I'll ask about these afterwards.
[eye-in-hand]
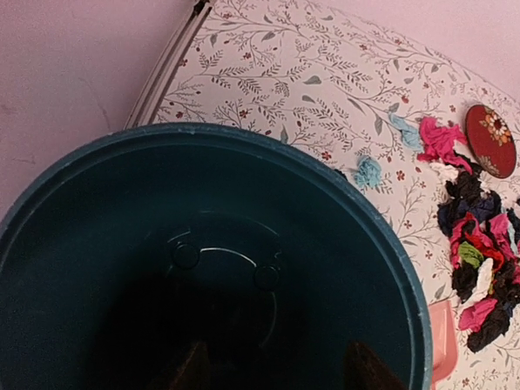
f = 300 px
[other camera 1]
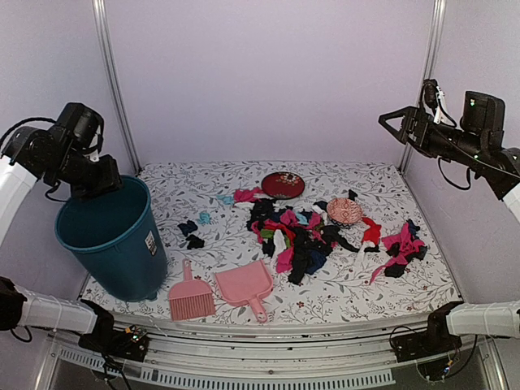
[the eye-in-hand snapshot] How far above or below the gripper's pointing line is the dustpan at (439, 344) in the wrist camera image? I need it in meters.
0.289 metres down
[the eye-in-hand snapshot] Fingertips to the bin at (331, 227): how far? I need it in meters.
0.092 metres
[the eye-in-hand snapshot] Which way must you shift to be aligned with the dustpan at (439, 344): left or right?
Right
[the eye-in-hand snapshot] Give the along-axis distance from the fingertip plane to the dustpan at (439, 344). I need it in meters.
0.200 metres
